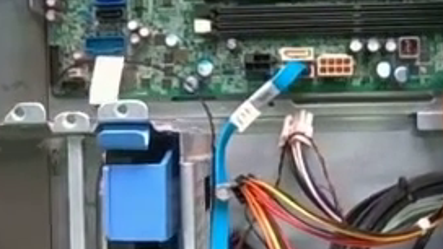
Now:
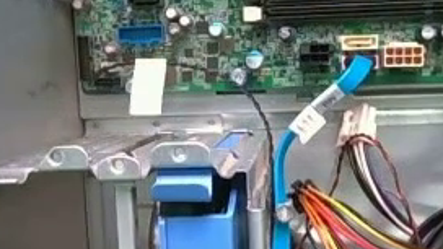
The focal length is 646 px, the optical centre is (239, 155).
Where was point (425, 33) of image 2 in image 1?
[353, 46]
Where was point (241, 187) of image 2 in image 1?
[176, 145]
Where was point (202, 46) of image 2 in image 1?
[160, 56]
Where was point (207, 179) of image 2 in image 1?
[145, 131]
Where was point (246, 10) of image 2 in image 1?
[197, 22]
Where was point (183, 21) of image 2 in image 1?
[142, 33]
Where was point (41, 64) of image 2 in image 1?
[14, 64]
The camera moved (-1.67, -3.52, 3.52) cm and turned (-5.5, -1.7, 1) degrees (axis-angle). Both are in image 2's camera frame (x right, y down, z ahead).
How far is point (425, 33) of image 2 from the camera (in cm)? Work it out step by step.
Same point in image 1: (353, 46)
Lens distortion: small
With the camera's turn undone = (353, 46) rotated by (5.5, 1.7, -1) degrees = (373, -22)
Disparity in y = -22 - 33 = -55 px
Pixels from centre = -22 - 155 = -177 px
Depth = (focal length * move down - pixels from centre * move ahead) / disparity = (646 * (-3.52) - (-177) * 3.52) / (-55) = (-2273.92 - (-623.04)) / (-55) = -1650.88 / (-55) = 30.0 cm
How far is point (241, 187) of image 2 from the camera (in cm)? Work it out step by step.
Same point in image 1: (176, 145)
Lens distortion: small
With the camera's turn undone = (176, 145) rotated by (5.5, 1.7, -1) degrees = (194, 84)
Disparity in y = 84 - 187 = -103 px
Pixels from centre = 84 - 155 = -71 px
Depth = (focal length * move down - pixels from centre * move ahead) / disparity = (646 * (-3.52) - (-71) * 3.52) / (-103) = (-2273.92 - (-249.92)) / (-103) = -2024 / (-103) = 19.7 cm
